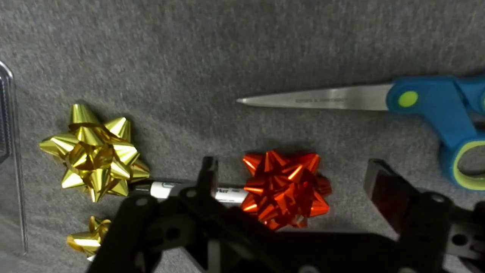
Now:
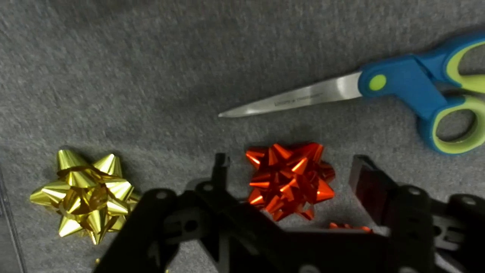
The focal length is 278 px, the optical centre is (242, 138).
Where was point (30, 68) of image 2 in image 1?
[62, 16]
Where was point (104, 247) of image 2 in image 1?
[101, 207]
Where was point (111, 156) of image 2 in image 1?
[123, 119]
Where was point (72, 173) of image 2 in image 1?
[82, 129]
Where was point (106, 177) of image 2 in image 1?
[115, 139]
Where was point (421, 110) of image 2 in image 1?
[447, 137]
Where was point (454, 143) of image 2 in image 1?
[474, 178]
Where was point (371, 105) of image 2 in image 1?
[395, 122]
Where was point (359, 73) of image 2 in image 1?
[390, 86]
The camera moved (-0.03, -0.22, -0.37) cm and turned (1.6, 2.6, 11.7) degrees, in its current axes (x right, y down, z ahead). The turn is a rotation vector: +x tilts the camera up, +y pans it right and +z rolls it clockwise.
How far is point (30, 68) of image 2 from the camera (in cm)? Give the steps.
Same point in image 1: (62, 16)
Lens distortion: small
With the camera's turn undone = (62, 16) rotated by (-1.6, -2.6, -11.7) degrees = (25, 62)
Parallax in y = 62 - 68 = -6 px, too small to triangulate
Depth by eye ≈ 15.7 cm
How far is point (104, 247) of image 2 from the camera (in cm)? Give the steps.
Same point in image 1: (101, 207)
Lens distortion: small
With the camera's turn undone = (101, 207) rotated by (-1.6, -2.6, -11.7) degrees = (102, 246)
Parallax in x = 102 - 104 = -2 px, too small to triangulate
Depth by eye ≈ 24.3 cm
